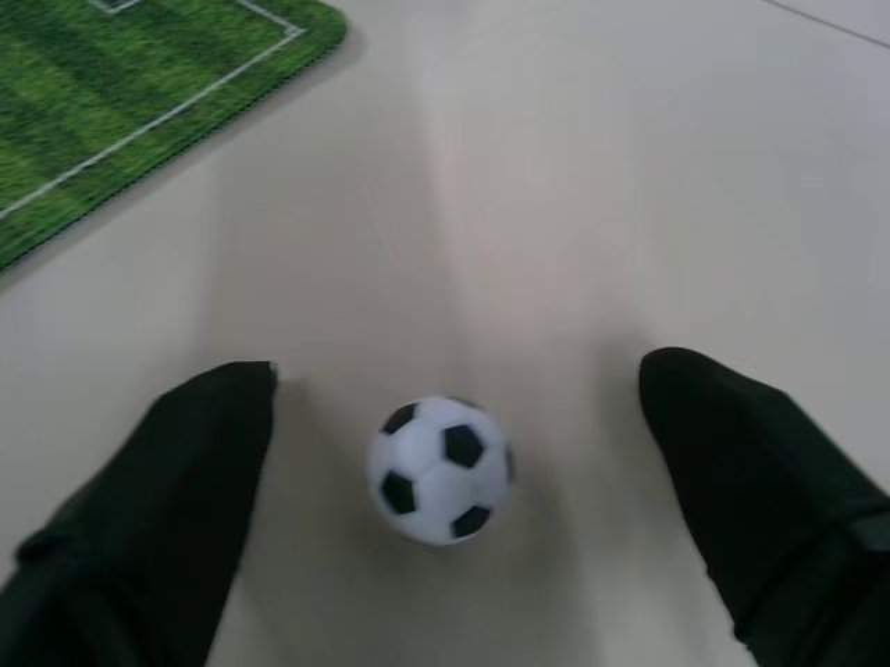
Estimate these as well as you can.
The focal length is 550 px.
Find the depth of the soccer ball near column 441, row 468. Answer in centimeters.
7.9 centimeters.
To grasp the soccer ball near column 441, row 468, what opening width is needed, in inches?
0.8 inches.
